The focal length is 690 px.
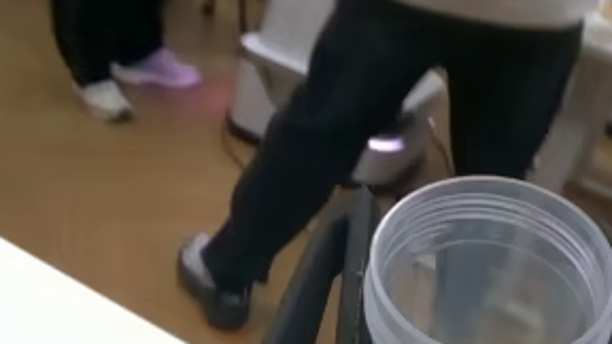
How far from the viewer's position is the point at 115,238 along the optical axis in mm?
1685

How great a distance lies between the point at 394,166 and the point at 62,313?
167.9cm

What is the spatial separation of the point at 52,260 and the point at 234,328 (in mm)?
437

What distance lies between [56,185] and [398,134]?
923 mm

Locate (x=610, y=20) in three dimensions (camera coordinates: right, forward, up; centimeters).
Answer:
(65.8, 145.2, 33.0)

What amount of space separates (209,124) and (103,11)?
437 millimetres

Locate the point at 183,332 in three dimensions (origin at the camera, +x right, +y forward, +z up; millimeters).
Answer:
(-247, 1439, -332)

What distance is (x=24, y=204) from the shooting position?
1748 millimetres

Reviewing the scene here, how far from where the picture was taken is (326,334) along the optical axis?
148.9cm

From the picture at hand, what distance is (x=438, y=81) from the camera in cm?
217.8

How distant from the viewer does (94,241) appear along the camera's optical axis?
1.665 meters

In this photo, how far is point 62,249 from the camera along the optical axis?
5.318ft

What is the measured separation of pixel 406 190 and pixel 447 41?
1.106 m

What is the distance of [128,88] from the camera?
2409mm

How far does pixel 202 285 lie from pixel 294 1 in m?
0.948

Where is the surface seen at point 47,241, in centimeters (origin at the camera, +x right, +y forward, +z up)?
(-57.2, 163.6, -16.1)

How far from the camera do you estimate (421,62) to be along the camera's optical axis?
1.105 meters

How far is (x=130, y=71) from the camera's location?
2.465 metres
